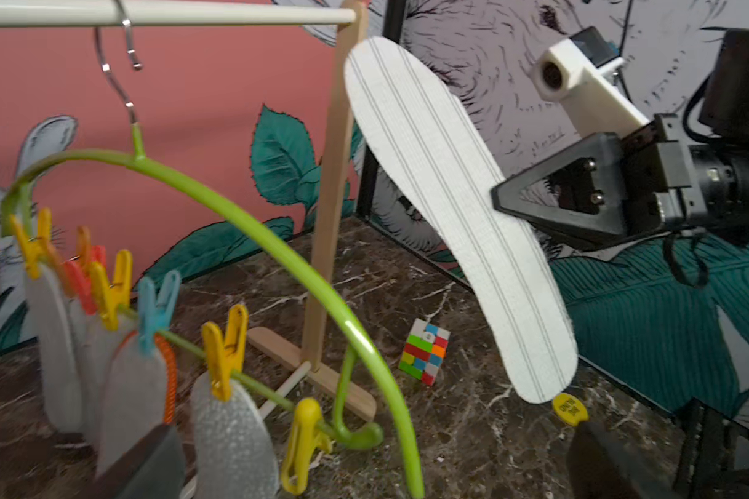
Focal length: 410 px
Input: Horizontal and vertical move so the jaws point at the smooth pale insole at <420, 134>? Report lengths in metres.
Output: 0.033 m to the right, 0.006 m up
Input: Relative to my gripper, is the felt insole at <43, 290> on the left or the right?
Output: left
Input: How far to go forward till I'm level with the smooth pale insole at <420, 134>? Report lengths in metres.
Output: roughly 0.203 m
Input: Quick check: fingertips to the felt insole at <43, 290>, along the approach axis, how far? Report lengths in metres.
Output: roughly 0.228 m
